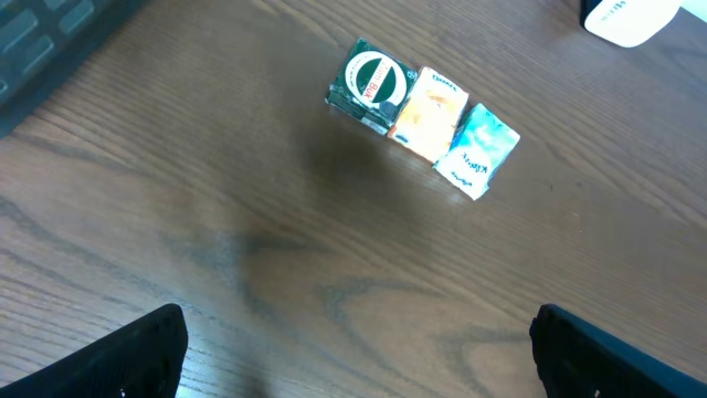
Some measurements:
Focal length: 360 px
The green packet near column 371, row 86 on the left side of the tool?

No

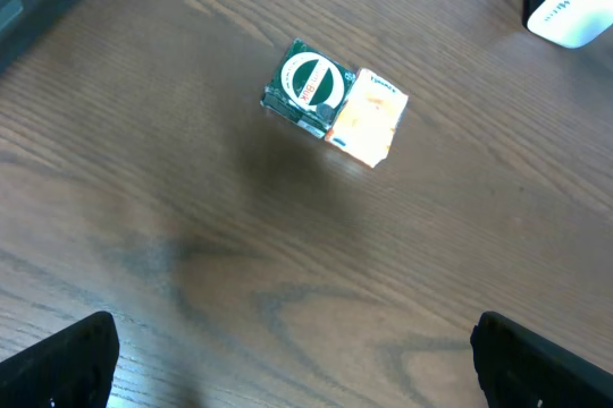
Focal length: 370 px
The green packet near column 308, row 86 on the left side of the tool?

No

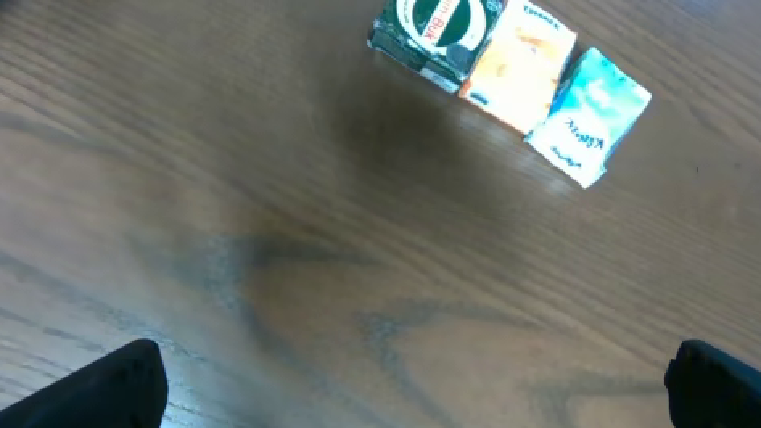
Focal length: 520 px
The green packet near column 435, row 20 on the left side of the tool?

No

